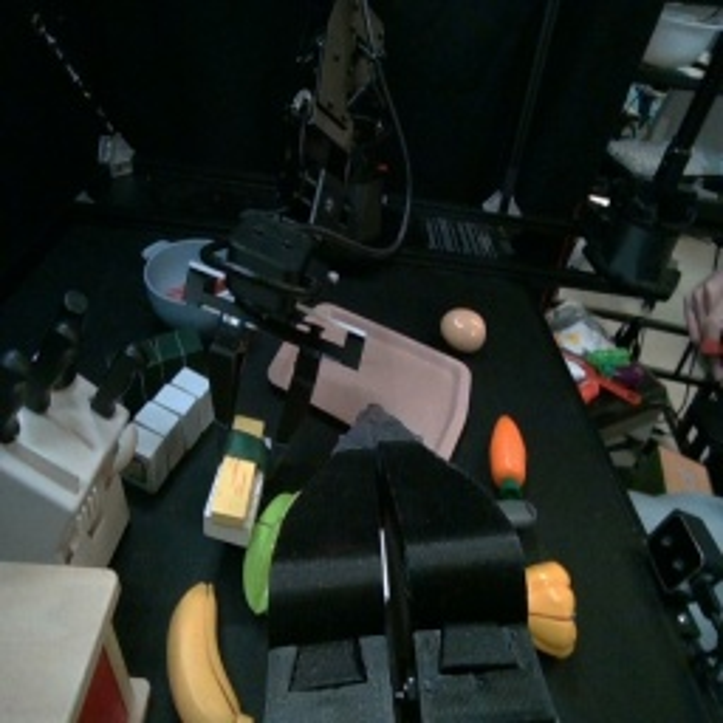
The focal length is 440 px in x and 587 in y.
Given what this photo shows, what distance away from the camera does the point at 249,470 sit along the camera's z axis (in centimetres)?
39.1

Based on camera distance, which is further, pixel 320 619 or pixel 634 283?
pixel 634 283

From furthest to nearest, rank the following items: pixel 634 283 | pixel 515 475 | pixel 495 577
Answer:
pixel 634 283, pixel 515 475, pixel 495 577

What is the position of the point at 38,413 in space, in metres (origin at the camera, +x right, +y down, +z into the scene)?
(-0.209, 0.024, 0.282)

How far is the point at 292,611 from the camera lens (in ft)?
0.227

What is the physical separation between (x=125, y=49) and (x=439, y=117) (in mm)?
606

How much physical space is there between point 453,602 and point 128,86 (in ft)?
3.318

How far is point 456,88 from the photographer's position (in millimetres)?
869

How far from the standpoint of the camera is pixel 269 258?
0.332 meters

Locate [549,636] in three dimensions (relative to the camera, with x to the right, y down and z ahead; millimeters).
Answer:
(157, 172, 370)

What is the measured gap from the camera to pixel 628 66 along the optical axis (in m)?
0.809

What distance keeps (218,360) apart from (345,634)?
1.026ft

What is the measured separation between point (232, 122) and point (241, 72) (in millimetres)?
75

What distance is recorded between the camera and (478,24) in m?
0.824

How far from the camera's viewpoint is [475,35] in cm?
83.2

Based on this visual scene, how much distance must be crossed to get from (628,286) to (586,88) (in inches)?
11.54

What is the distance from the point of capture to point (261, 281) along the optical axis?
0.334 m

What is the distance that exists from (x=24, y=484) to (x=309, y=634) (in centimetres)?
28.1

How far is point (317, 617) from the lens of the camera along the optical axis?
0.069m

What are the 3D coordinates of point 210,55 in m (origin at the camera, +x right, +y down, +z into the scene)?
(-0.290, -0.441, 0.833)

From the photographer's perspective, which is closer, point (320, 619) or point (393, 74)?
point (320, 619)

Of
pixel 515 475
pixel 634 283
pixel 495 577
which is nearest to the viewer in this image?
pixel 495 577
